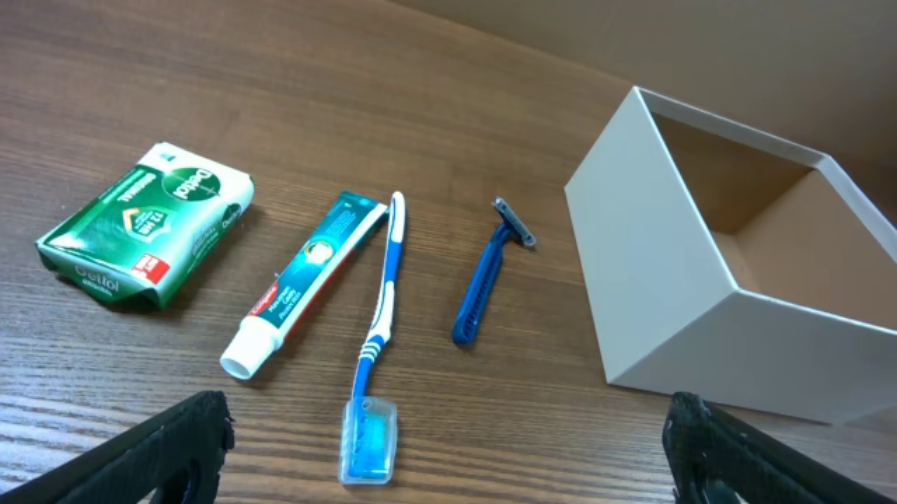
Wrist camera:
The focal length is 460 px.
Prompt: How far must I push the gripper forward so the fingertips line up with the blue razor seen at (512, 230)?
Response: I'd say 9.2 in.

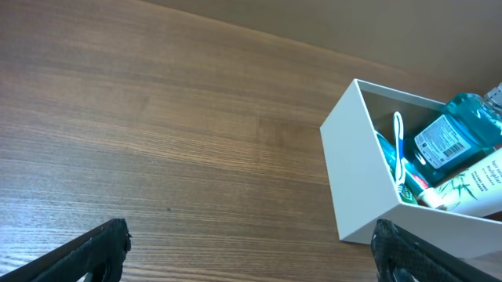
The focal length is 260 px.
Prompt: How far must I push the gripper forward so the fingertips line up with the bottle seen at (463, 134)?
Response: I'd say 9.0 in.

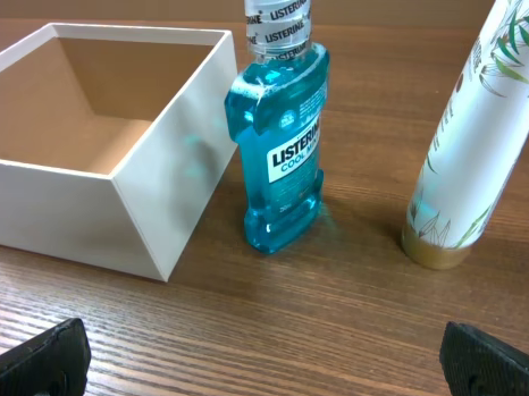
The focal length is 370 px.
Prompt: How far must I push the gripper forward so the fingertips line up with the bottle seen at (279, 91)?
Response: I'd say 4.9 in.

